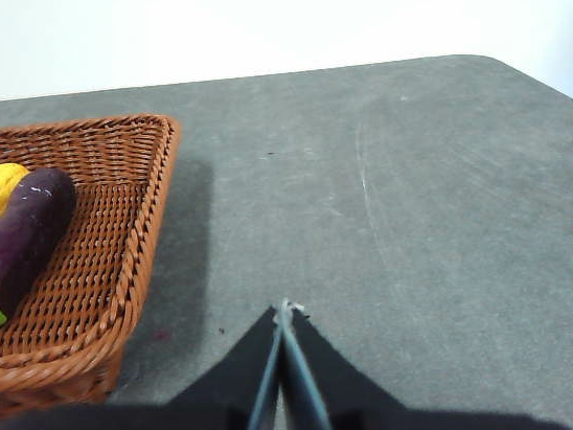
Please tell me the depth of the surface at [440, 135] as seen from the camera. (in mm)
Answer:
Approximately 499 mm.
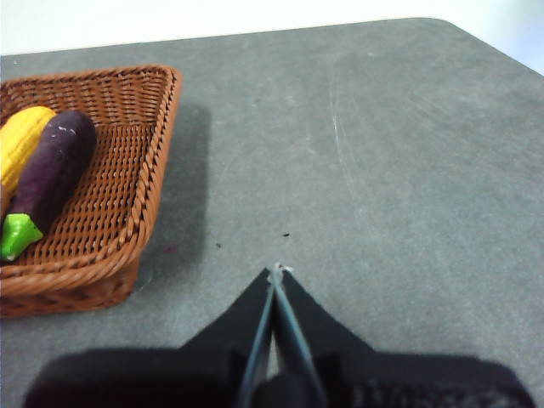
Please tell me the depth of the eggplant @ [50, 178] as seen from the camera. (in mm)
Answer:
Approximately 296 mm.
